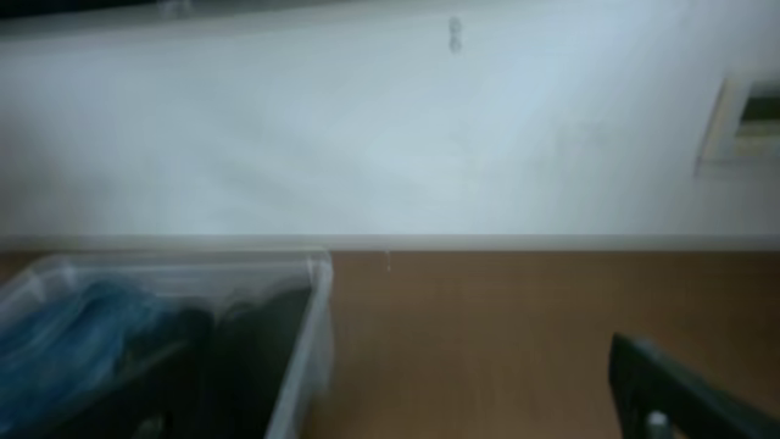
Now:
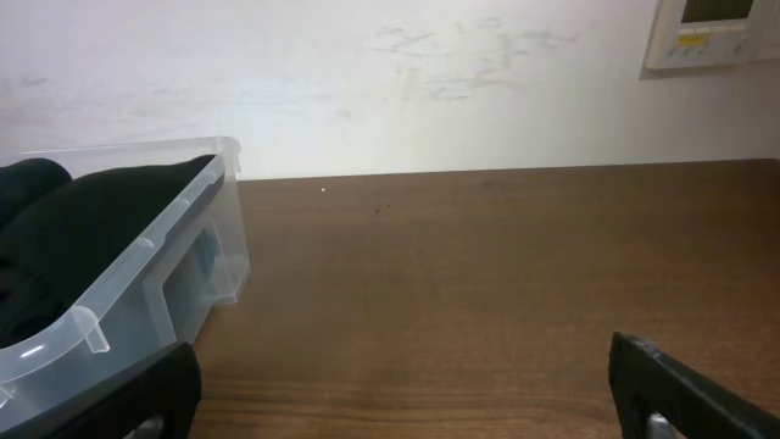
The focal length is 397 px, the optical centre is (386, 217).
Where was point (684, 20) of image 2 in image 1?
[741, 121]
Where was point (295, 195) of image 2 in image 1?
[363, 261]
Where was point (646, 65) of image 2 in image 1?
[700, 156]
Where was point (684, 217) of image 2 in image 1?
[725, 314]
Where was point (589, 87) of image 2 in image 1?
[640, 173]
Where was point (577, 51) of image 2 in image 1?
[630, 144]
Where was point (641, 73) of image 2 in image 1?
[694, 163]
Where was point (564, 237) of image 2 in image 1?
[607, 331]
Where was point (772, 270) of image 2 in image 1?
out of view
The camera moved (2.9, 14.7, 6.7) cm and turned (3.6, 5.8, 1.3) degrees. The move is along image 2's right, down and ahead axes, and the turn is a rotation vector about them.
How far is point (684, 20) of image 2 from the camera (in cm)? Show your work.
Same point in image 1: (741, 121)
Lens distortion: small
Corrected for the turn = (741, 121) rotated by (-3.6, -5.8, -1.3) degrees = (669, 147)
Parallax in y = 147 - 20 = 127 px
Pixels from centre = 147 - 217 = -70 px
Depth = (focal length · move down - pixels from centre · move ahead) / parallax = (397 · 14.7 - (-70) · 6.7) / 127 = (5835.9 - (-469)) / 127 = 6304.9 / 127 = 49.6 cm
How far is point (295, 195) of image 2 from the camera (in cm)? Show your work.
Same point in image 1: (363, 261)
Lens distortion: small
Corrected for the turn = (363, 261) rotated by (-3.6, -5.8, -1.3) degrees = (323, 288)
Parallax in y = 288 - 195 = 93 px
Pixels from centre = 288 - 217 = 71 px
Depth = (focal length · move down - pixels from centre · move ahead) / parallax = (397 · 14.7 - 71 · 6.7) / 93 = (5835.9 - 475.7) / 93 = 5360.2 / 93 = 57.6 cm
